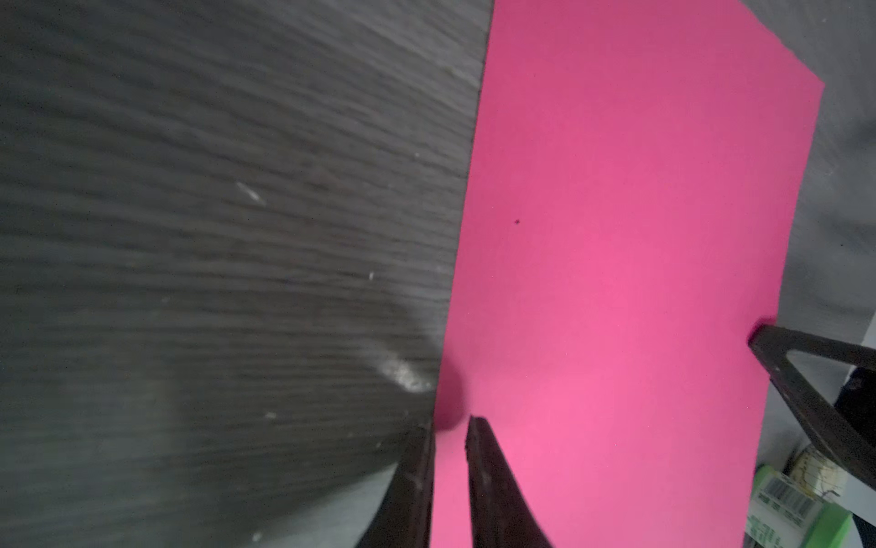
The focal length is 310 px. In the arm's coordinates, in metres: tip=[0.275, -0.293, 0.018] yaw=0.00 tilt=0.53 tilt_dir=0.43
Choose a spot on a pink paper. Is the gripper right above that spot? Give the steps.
Pink paper: at (616, 237)
Where the gripper would land: (445, 437)
Error right in the image ≈ 0.065 m
Error up in the image ≈ 0.054 m
Image right, in the arm's axes = (cos(yaw), sin(yaw)) = (cos(0.00), sin(0.00)) = (1.000, 0.000)
Image up, in the arm's axes = (-sin(yaw), cos(yaw)) = (0.000, 1.000)
Move = error right × image right + error up × image up = 0.065 × (1.000, 0.000) + 0.054 × (0.000, 1.000) = (0.065, 0.054) m
Goal = tip + move = (0.275, -0.293) + (0.065, 0.054) = (0.340, -0.239) m
Distance to move = √(0.065² + 0.054²) = 0.085 m
Lined up (within 0.02 m)? 0.085 ≥ 0.02, so no
